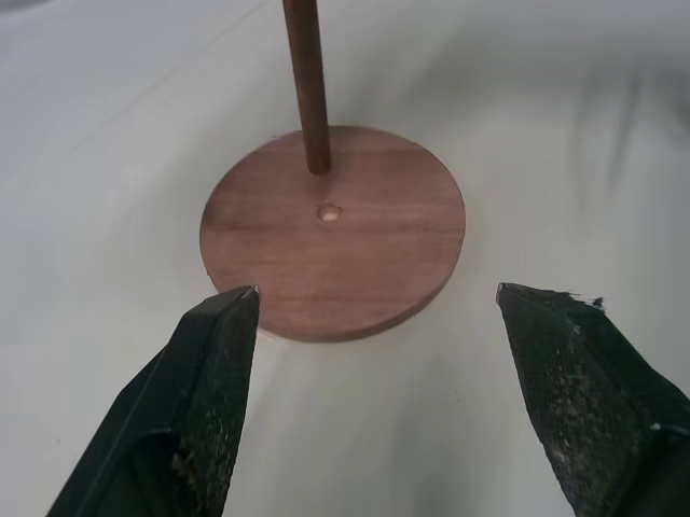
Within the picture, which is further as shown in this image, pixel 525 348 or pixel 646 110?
pixel 646 110

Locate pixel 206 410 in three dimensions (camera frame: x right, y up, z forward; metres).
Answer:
(-0.021, -0.023, 0.065)

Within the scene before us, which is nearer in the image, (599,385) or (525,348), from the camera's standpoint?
(599,385)

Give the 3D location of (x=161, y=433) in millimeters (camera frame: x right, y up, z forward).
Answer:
(-24, -23, 56)

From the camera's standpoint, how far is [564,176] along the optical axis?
0.797 feet

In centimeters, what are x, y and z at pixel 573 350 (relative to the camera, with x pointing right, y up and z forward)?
(3.8, -1.5, 7.1)

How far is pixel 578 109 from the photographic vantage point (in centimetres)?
27.3

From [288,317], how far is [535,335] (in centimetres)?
13.1

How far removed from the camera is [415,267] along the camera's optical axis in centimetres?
20.7

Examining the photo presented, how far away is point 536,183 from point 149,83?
301mm

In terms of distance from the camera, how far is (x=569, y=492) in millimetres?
72

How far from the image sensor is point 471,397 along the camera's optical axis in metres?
0.18

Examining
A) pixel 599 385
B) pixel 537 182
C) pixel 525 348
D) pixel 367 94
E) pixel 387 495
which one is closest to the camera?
pixel 599 385

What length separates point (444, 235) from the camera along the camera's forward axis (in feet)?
0.71

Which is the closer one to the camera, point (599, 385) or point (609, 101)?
point (599, 385)

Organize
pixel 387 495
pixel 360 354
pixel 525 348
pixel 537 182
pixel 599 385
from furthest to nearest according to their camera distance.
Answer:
pixel 537 182 → pixel 360 354 → pixel 387 495 → pixel 525 348 → pixel 599 385

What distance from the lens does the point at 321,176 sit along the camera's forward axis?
24.6cm

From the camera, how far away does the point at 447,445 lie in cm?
16.5

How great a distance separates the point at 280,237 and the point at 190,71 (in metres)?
0.21

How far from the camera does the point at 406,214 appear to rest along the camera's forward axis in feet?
0.74

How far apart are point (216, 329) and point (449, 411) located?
13.1 cm

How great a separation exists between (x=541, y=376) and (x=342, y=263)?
0.14 metres

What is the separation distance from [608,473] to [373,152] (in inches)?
8.45
